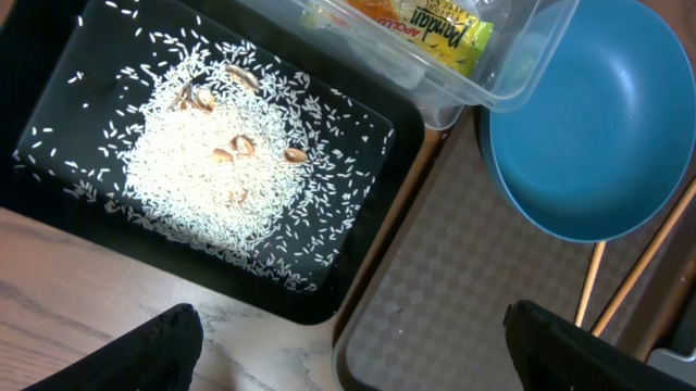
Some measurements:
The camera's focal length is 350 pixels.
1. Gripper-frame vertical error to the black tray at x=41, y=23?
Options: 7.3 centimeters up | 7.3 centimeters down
7.3 centimeters up
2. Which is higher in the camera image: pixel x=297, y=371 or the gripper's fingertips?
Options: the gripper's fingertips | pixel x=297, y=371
the gripper's fingertips
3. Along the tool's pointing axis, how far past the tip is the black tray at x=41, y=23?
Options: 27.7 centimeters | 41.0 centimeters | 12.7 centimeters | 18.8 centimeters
18.8 centimeters
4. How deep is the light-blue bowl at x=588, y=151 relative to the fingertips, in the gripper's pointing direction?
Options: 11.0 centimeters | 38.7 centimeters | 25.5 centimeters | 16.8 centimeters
25.5 centimeters
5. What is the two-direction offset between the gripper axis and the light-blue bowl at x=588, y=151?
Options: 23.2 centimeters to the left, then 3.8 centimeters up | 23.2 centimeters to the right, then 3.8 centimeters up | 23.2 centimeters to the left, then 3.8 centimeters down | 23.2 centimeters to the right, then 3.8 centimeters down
23.2 centimeters to the right, then 3.8 centimeters down
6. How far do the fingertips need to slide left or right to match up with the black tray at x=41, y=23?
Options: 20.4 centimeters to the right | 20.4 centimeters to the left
20.4 centimeters to the left
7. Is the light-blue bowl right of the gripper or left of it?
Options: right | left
right
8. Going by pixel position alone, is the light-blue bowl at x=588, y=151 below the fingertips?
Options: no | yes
no
